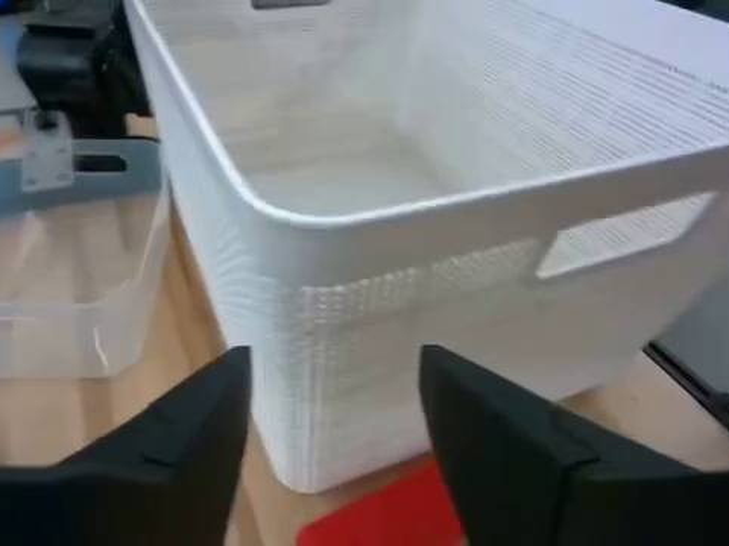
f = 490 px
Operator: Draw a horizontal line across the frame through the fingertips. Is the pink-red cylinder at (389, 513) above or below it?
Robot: below
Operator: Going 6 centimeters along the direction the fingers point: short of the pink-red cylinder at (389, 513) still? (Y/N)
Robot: Y
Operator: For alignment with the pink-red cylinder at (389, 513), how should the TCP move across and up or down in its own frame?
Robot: right by 0.038 meters, down by 0.143 meters
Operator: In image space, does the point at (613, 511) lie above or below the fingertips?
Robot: below
